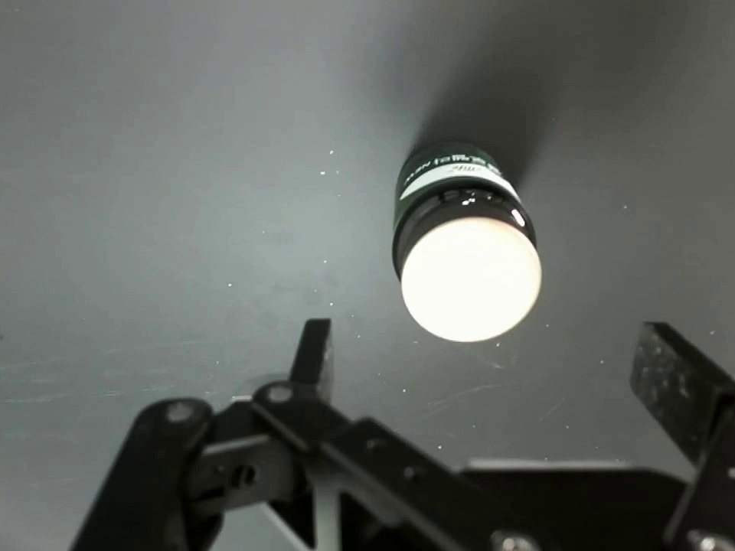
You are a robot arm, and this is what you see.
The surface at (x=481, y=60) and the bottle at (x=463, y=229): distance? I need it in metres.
0.131 metres
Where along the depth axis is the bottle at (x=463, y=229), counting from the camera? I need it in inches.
8.0 inches
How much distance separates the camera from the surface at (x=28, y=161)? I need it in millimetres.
330 millimetres
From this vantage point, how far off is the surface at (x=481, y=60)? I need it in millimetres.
290 millimetres
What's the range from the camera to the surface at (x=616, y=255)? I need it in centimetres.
33.3 centimetres
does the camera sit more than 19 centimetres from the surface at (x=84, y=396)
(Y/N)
Y
